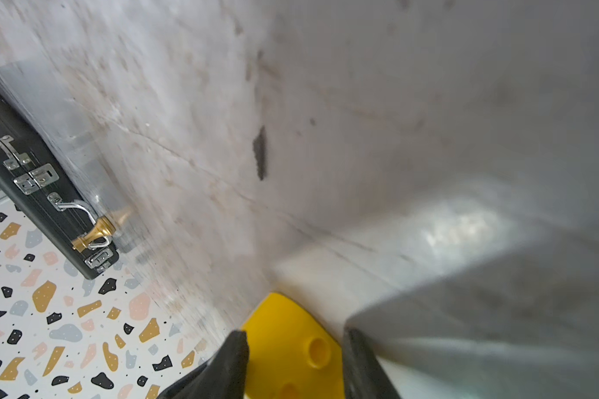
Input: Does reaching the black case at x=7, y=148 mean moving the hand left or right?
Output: left
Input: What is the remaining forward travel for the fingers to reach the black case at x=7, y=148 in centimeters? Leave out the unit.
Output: 26.4
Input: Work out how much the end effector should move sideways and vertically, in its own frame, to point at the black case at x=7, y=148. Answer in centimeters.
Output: left 35.3 and down 3.7
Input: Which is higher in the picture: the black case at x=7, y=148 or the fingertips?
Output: the black case at x=7, y=148
